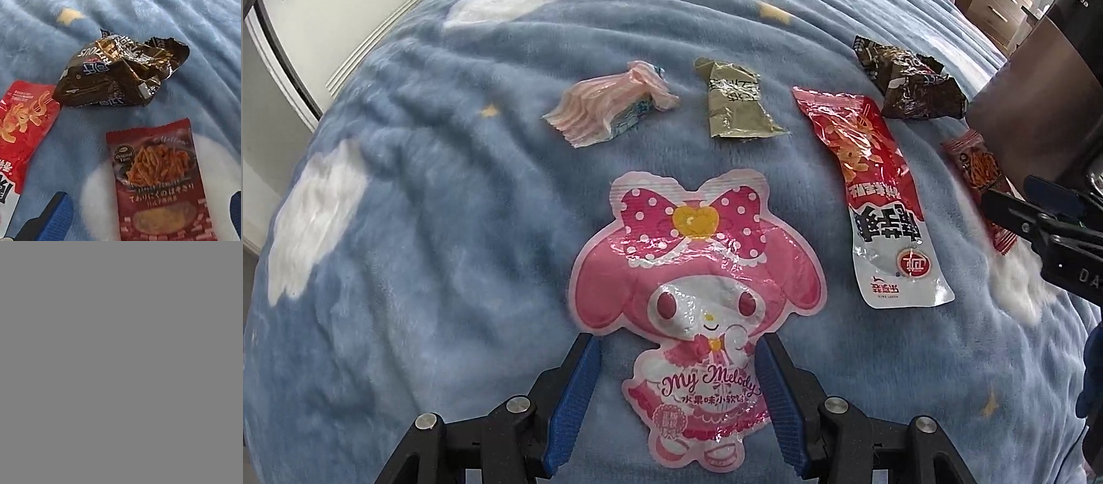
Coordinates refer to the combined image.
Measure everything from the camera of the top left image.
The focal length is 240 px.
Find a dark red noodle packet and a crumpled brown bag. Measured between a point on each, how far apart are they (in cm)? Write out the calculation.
Dark red noodle packet: pixel (162, 192), depth ≈ 13.6 cm
Crumpled brown bag: pixel (119, 75), depth ≈ 15.0 cm
Gap across the image ≈ 7.6 cm
Depth gap = 15.0 - 13.6 = 1.4 cm
Straight-line distance = sqrt(gap across the image^2 + depth gap^2) = sqrt(7.6^2 + 1.4^2) = 7.7 cm
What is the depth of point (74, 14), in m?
0.237
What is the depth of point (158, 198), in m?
0.135
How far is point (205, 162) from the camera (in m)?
0.151
